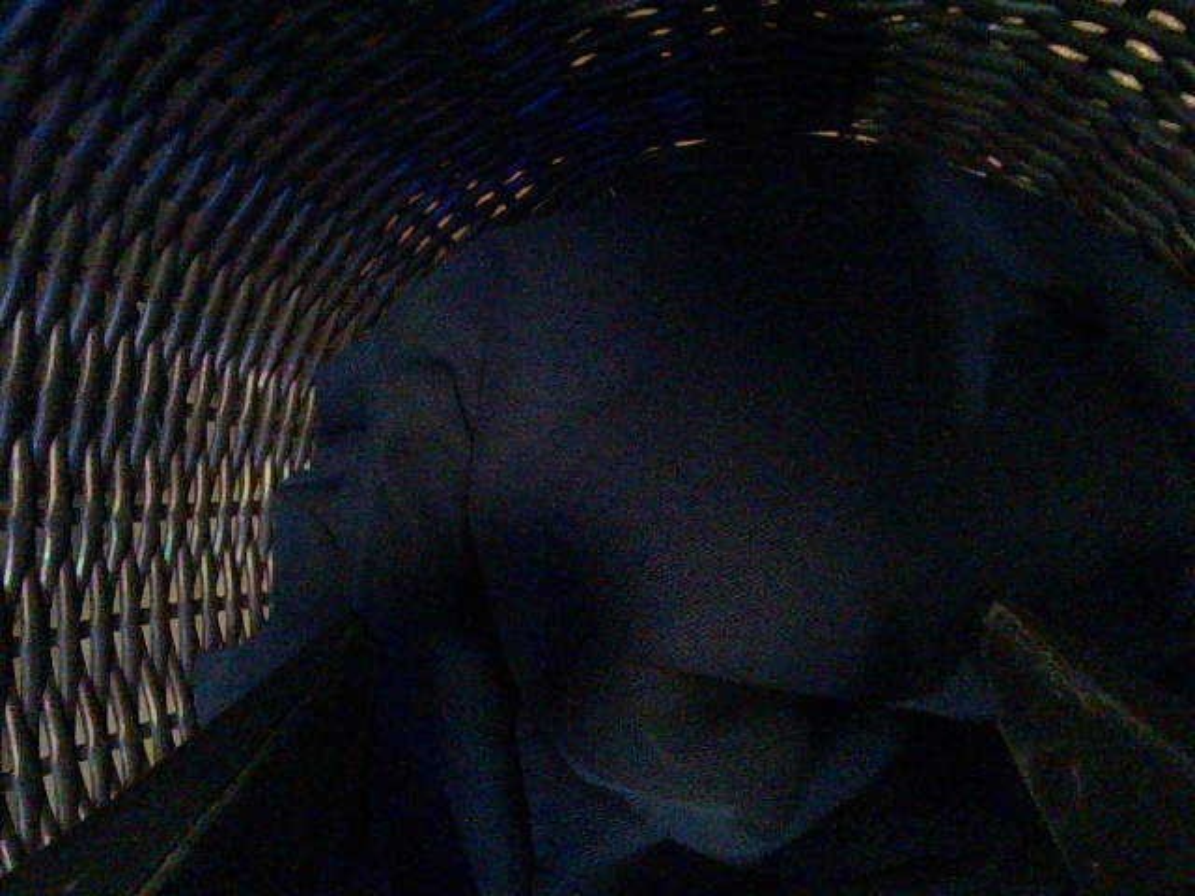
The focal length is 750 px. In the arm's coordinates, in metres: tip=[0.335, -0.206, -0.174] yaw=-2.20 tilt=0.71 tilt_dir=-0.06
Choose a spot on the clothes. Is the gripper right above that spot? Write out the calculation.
Clothes: pixel (710, 503)
Where the gripper would land: (713, 599)
Error right in the picture ≈ -0.002 m
Error up in the picture ≈ 0.016 m
Picture right, in the arm's axes = (cos(yaw), sin(yaw)) = (cos(-2.20), sin(-2.20)) = (-0.589, -0.808)
Picture up, in the arm's axes = (-sin(yaw), cos(yaw)) = (0.808, -0.589)
Move = error right * picture right + error up * picture up = -0.002 * (-0.589, -0.808) + 0.016 * (0.808, -0.589) = (0.014, -0.008) m
Goal = tip + move = (0.335, -0.206) + (0.014, -0.008) = (0.349, -0.214) m
Length of the move = sqrt(0.014^2 + (-0.008)^2) = 0.016 m
Lined up (within 0.02 m)? 0.016 < 0.02, so yes
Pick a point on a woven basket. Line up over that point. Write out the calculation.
Woven basket: pixel (133, 467)
Where the gripper would land: (713, 599)
Error right in the picture ≈ -0.163 m
Error up in the picture ≈ 0.022 m
Picture right, in the arm's axes = (cos(yaw), sin(yaw)) = (cos(-2.20), sin(-2.20)) = (-0.589, -0.808)
Picture up, in the arm's axes = (-sin(yaw), cos(yaw)) = (0.808, -0.589)
Move = error right * picture right + error up * picture up = -0.163 * (-0.589, -0.808) + 0.022 * (0.808, -0.589) = (0.114, 0.119) m
Goal = tip + move = (0.335, -0.206) + (0.114, 0.119) = (0.449, -0.087) m
Length of the move = sqrt(0.114^2 + 0.119^2) = 0.165 m
Already lined up (within 0.02 m)? 0.165 >= 0.02, so no
